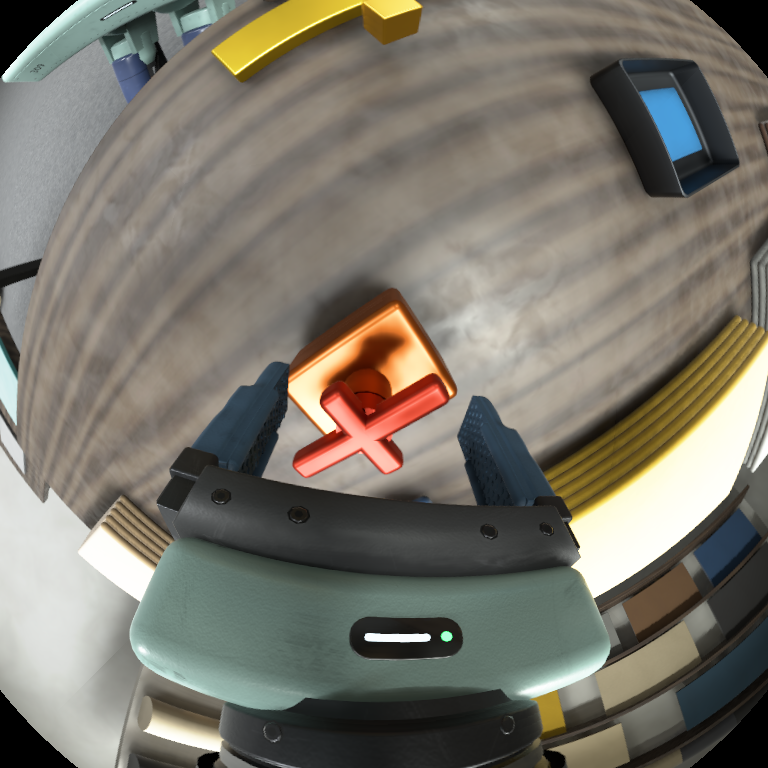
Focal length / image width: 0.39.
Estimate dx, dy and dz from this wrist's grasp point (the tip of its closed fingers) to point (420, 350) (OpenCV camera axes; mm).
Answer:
(24, -29, 17)

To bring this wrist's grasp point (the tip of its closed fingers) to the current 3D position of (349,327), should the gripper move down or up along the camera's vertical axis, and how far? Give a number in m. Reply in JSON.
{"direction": "up", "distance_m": 0.043}

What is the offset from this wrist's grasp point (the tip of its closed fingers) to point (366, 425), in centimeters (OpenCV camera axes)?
(-0.5, 0.9, -1.8)

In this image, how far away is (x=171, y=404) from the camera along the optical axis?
25.5 centimetres

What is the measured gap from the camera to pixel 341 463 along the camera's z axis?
286 mm

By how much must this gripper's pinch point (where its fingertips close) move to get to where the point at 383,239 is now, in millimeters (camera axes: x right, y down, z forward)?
(2, -113, 42)

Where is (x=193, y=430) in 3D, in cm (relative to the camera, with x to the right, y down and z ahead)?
(-20.4, 5.0, 26.9)

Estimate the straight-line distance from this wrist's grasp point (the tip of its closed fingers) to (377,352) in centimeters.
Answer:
3.3

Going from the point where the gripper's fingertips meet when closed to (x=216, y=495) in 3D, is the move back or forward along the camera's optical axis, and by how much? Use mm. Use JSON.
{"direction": "back", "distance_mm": 99}

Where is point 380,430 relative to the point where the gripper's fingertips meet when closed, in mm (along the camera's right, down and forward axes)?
(1, 12, -18)

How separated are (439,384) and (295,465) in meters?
0.084

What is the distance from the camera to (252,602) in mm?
36

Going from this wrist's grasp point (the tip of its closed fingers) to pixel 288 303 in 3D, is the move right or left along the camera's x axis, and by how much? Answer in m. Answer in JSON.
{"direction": "left", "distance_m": 0.071}

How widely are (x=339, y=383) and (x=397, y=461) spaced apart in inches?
1.93

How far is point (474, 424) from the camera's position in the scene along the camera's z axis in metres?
0.142

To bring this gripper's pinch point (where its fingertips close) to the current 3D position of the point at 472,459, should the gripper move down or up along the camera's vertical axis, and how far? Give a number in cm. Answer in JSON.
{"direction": "down", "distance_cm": 2.7}

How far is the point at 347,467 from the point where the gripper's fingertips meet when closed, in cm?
15.8

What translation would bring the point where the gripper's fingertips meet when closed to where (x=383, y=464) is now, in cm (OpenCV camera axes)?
(0.2, 3.1, -0.8)

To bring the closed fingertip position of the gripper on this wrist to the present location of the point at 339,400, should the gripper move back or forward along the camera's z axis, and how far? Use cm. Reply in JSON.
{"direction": "back", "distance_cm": 2.5}

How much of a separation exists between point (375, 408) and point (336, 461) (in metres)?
0.034
